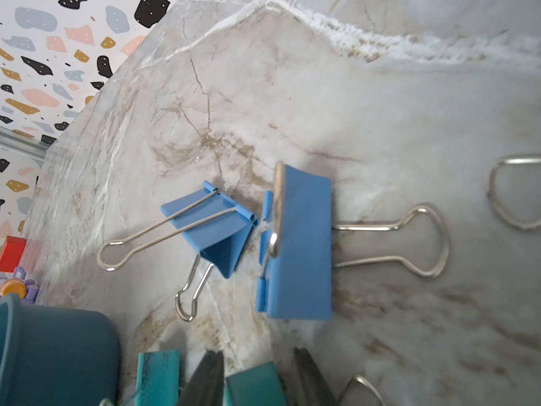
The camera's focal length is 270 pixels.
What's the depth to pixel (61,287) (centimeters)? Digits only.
30.1
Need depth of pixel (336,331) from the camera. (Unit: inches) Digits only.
3.9
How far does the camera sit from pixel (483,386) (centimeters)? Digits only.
7.2
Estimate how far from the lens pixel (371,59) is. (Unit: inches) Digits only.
4.7
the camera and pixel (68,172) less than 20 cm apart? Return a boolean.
false
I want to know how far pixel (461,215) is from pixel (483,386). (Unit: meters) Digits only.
0.042
